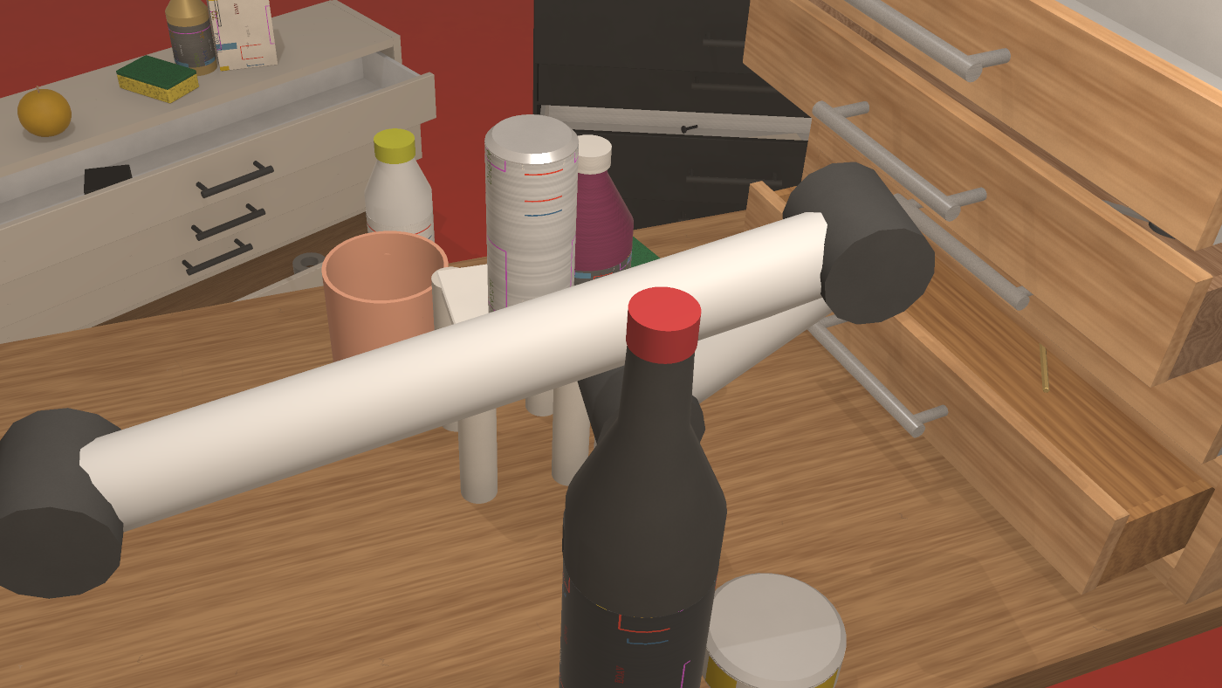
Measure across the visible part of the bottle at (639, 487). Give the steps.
Actual span ~ 7.1 cm
Edge pixels: (568, 485), (722, 491)
Span in the image = sqrt((722 - 568)**2 + (491 - 485)**2) = 154 px
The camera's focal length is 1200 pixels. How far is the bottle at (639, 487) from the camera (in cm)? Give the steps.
Depth = focal length * actual span / span in the image = 1200 * 7.1 / 154 = 55.3 cm
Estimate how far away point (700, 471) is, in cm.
53.5
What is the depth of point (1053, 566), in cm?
76.5
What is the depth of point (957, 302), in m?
0.982
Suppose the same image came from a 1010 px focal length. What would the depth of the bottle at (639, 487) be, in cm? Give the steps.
Depth = focal length * actual span / span in the image = 1010 * 7.1 / 154 = 46.6 cm
